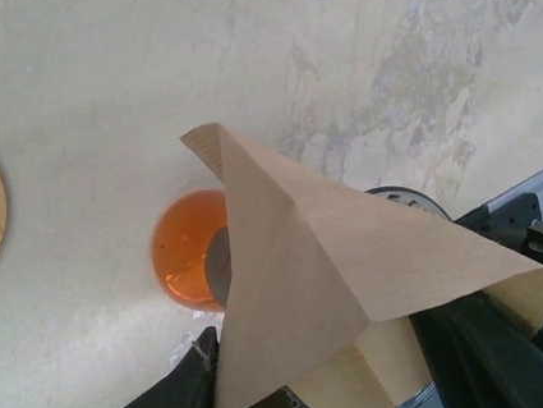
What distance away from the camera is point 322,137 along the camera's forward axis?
18.38 inches

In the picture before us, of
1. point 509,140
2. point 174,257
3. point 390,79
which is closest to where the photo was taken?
point 174,257

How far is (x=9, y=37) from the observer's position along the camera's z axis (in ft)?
1.117

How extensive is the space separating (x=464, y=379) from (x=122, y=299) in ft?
0.982

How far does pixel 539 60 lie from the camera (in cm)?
61.4

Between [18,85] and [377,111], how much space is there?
295 millimetres

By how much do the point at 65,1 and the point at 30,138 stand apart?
91mm

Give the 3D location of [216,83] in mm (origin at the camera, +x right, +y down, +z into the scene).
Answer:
(-41, -88, 415)

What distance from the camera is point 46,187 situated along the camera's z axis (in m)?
0.354

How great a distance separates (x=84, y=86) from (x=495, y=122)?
415 mm

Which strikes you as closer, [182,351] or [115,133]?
[115,133]

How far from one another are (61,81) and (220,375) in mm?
304

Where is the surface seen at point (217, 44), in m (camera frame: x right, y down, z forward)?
(-0.040, -0.117, 0.414)

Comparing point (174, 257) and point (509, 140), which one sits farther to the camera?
point (509, 140)

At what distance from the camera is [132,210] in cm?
38.4

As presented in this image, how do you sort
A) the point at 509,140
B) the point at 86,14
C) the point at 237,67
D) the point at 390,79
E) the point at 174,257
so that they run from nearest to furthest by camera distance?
the point at 86,14, the point at 174,257, the point at 237,67, the point at 390,79, the point at 509,140

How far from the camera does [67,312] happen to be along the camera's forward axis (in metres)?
0.363

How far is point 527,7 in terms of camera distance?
59.7cm

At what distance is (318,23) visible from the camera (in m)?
0.460

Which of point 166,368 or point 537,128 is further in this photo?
point 537,128

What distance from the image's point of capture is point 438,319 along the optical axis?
0.136m

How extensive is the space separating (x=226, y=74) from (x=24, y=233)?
184 mm

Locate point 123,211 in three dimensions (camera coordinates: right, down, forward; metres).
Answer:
(-0.104, 0.006, 0.381)
